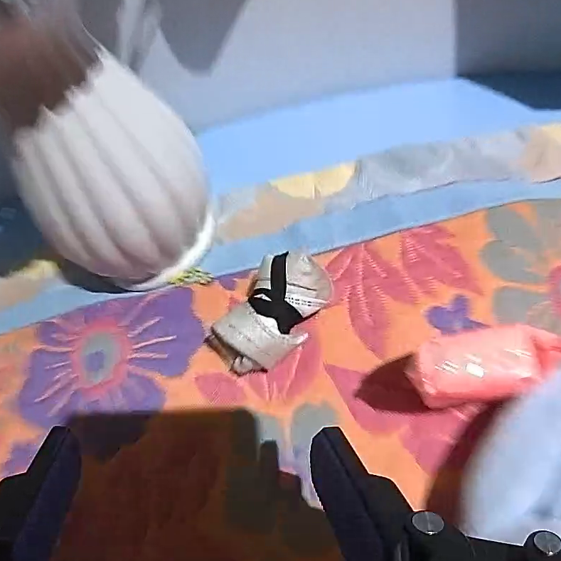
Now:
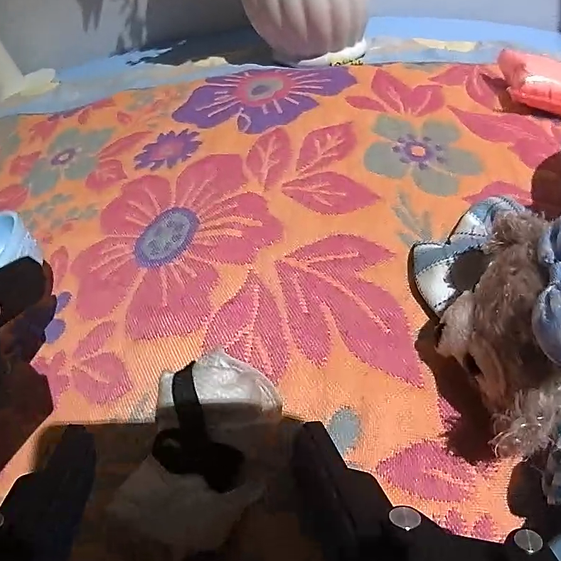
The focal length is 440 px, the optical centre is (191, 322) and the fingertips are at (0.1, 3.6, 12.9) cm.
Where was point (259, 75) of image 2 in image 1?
[93, 321]
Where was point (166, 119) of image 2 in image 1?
[11, 414]
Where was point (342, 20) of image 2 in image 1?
[166, 228]
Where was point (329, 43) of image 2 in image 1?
[159, 261]
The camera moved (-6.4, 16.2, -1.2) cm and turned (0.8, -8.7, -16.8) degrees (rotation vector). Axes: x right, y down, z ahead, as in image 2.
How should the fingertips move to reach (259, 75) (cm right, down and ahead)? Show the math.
Same point in image 1: (93, 321)
Lens distortion: too large to triangulate
Depth by eye ~ 26.3 cm
Right of the camera ~ 4.7 cm
Down from the camera ~ -16.9 cm
Offset = (right, down, depth) - fingertips = (4.7, -16.9, 26.3) - (0.1, 3.6, 12.9) = (4.6, -20.5, 13.4) cm
Between the fingers? no
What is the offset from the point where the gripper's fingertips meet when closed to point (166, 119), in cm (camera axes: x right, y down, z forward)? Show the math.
Same point in image 1: (11, 414)
Lens distortion: too large to triangulate
Depth by eye ~ 26.4 cm
Right of the camera ~ -1.6 cm
Down from the camera ~ -13.3 cm
Offset = (right, down, depth) - fingertips = (-1.6, -13.3, 26.4) - (0.1, 3.6, 12.9) = (-1.7, -16.9, 13.5) cm
Between the fingers? no
